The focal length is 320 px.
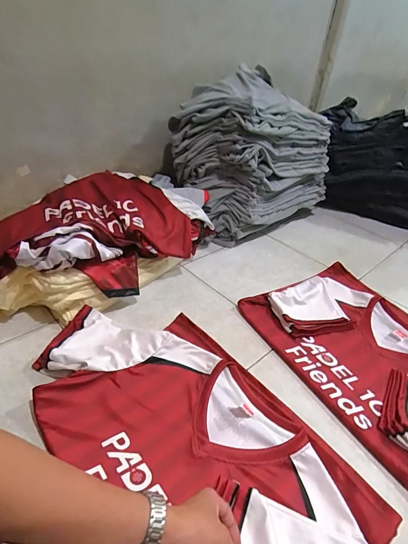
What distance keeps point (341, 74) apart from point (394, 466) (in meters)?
1.546

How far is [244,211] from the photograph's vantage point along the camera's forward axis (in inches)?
40.26

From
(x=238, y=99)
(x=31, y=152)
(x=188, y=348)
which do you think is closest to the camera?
(x=188, y=348)

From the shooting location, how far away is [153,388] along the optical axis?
64.6 cm

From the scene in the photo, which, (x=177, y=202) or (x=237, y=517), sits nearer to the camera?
(x=237, y=517)

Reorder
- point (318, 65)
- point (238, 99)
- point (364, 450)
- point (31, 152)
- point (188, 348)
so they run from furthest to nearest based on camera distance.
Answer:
point (318, 65) → point (31, 152) → point (238, 99) → point (188, 348) → point (364, 450)

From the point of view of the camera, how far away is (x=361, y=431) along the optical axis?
600 mm

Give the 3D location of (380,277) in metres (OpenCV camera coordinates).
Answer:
(0.568, 0.018, 1.035)

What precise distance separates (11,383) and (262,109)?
0.981 metres

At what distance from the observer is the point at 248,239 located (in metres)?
1.154

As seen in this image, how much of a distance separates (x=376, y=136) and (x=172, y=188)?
0.744 metres

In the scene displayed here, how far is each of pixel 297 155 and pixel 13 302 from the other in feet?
3.136

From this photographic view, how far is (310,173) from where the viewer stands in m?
1.138

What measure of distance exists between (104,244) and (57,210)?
0.453 feet

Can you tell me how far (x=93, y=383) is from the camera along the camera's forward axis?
622 millimetres

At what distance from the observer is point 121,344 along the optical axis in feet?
2.327

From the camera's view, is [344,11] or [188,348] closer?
[188,348]

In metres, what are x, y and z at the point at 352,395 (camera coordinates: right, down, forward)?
(0.305, 0.253, 0.659)

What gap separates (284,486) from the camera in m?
0.521

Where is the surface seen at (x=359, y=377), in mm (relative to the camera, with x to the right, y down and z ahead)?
(341, 231, 706)

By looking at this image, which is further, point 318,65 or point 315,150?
point 318,65

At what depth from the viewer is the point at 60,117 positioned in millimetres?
929

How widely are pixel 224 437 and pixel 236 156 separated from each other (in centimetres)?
73.9
